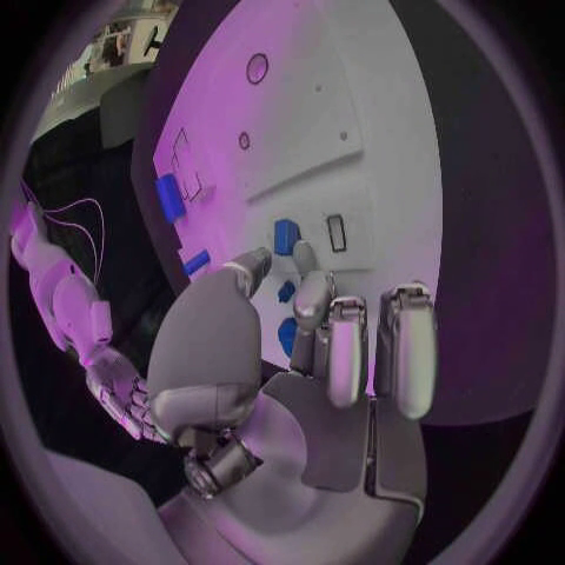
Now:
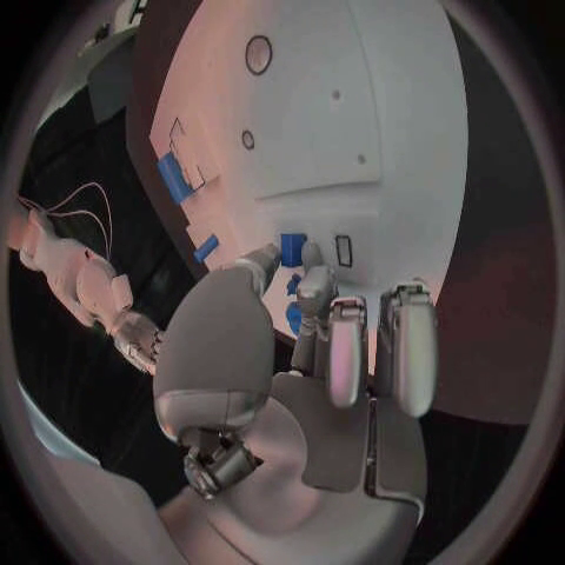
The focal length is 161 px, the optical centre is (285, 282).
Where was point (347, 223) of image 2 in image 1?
[337, 201]
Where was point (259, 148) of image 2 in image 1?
[253, 146]
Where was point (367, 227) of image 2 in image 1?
[356, 201]
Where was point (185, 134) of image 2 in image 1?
[188, 144]
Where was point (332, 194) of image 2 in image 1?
[320, 177]
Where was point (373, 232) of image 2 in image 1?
[363, 205]
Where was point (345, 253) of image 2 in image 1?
[338, 236]
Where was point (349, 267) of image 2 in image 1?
[343, 251]
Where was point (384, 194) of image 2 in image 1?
[367, 165]
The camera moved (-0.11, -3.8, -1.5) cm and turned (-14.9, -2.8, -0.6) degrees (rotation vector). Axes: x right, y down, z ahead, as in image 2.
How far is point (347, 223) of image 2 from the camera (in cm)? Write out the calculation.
Same point in image 1: (337, 201)
Lens distortion: too large to triangulate
Estimated depth ≈ 10.2 cm
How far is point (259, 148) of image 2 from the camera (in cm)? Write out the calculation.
Same point in image 1: (253, 146)
Lens distortion: too large to triangulate
Estimated depth ≈ 10.4 cm
